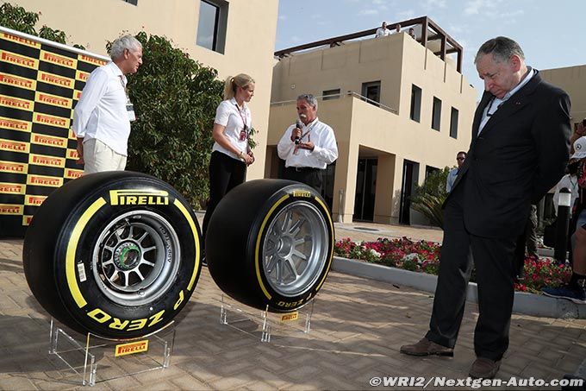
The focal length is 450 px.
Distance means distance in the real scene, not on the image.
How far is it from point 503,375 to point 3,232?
6096mm

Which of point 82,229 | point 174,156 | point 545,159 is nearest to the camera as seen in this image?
point 82,229

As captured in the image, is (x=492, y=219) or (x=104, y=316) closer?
(x=104, y=316)

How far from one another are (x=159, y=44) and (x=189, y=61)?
733mm

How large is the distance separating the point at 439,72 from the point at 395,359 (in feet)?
66.4

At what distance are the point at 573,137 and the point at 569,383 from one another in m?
3.48

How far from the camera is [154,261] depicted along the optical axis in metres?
2.76

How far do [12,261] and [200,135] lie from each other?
5374 millimetres

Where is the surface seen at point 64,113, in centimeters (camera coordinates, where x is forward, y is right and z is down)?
(634, -323, -116)

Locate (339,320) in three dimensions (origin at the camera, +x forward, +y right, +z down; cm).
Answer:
(384, 39, 107)

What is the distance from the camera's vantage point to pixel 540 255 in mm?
11195

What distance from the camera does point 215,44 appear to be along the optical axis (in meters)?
13.6

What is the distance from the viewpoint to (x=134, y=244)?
2650 mm

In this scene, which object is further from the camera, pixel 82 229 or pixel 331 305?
pixel 331 305

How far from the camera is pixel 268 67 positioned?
14828 mm

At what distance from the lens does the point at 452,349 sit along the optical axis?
3139 mm

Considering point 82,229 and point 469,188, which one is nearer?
point 82,229

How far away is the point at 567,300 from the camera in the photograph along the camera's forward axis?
14.9 feet

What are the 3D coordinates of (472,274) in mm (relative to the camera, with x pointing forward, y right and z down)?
(5602, 2242, 979)

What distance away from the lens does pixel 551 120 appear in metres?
2.68

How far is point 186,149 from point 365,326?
685 centimetres

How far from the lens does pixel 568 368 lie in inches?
120

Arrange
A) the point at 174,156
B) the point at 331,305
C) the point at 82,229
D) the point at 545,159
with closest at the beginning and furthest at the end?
the point at 82,229 < the point at 545,159 < the point at 331,305 < the point at 174,156
